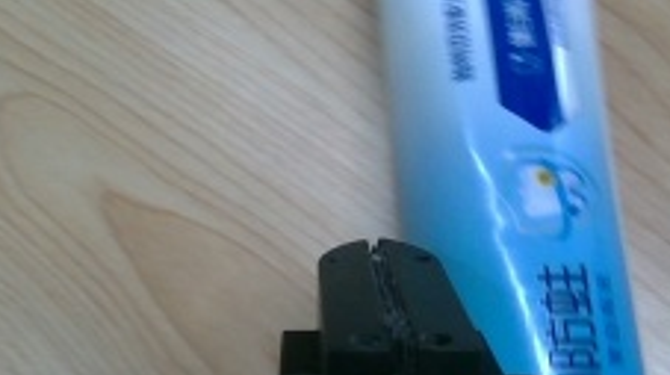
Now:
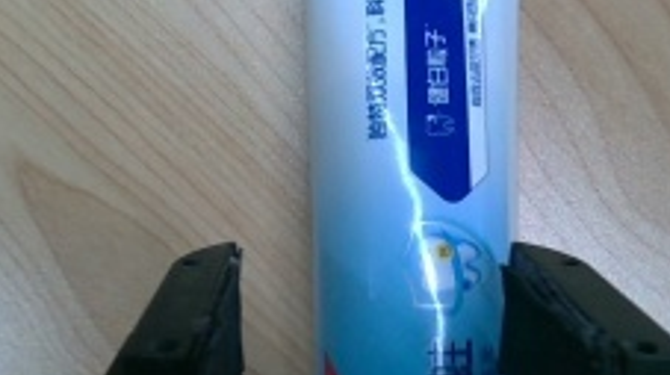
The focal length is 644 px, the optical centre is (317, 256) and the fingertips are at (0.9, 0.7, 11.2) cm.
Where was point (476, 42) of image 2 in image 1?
out of view
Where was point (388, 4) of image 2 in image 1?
out of view
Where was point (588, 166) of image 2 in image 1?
out of view
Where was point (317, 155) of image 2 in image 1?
[404, 107]
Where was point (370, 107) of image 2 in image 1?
[454, 54]
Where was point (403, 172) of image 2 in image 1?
[494, 108]
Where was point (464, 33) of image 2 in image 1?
out of view
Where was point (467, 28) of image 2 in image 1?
out of view
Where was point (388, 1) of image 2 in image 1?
out of view
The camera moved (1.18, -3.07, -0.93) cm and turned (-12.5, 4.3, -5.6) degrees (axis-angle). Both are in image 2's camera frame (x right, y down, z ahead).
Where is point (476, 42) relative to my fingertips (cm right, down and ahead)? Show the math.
In image 1: out of view, so can't triangulate
Depth by eye: about 11.9 cm
Right of the camera = (x - centre x) * depth / focal length = (476 - 317) * 11.9 / 644 = 2.9 cm
Down from the camera = (y - centre y) * depth / focal length = (42 - 256) * 11.9 / 644 = -4.0 cm
Offset = (right, down, depth) - fingertips = (2.9, -4.0, 11.9) - (0.9, 0.7, 11.2) = (2.0, -4.7, 0.7) cm
If I closed now, would that point be between the fingertips? no
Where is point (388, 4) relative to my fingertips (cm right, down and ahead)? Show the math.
In image 1: out of view, so can't triangulate
Depth by eye: about 12.0 cm
Right of the camera = (x - centre x) * depth / focal length = (388 - 317) * 12.0 / 644 = 1.3 cm
Down from the camera = (y - centre y) * depth / focal length = (4 - 256) * 12.0 / 644 = -4.7 cm
Offset = (right, down, depth) - fingertips = (1.3, -4.7, 12.0) - (0.9, 0.7, 11.2) = (0.4, -5.4, 0.8) cm
If I closed now, would that point be between the fingertips? no
